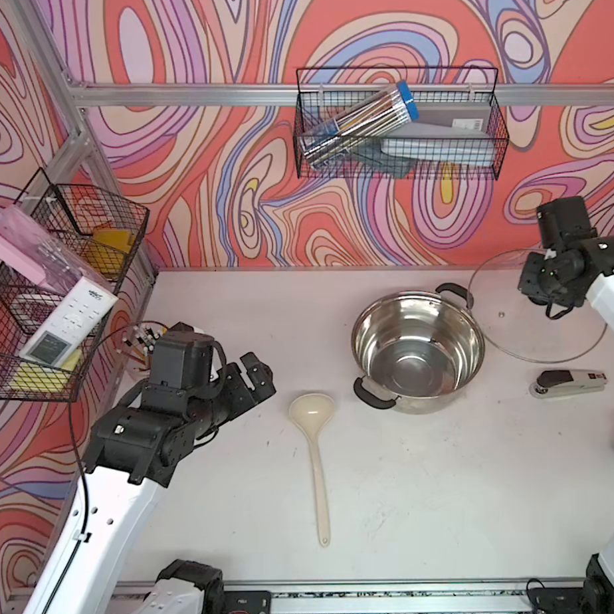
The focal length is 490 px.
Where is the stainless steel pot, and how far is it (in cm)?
(416, 351), 106.8 cm
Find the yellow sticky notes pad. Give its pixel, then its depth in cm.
(25, 378), 73.7 cm
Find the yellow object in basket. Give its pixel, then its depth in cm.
(109, 246), 79.1 cm
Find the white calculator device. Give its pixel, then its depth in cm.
(66, 330), 70.1 cm
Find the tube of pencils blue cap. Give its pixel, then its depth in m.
(343, 137), 0.811 m
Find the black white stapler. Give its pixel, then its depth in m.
(549, 383), 0.969 m
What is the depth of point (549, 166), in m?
1.056
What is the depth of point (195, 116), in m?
0.960
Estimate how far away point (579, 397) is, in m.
0.995
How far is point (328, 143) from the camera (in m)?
0.813
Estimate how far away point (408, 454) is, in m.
0.921
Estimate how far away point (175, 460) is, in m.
0.486
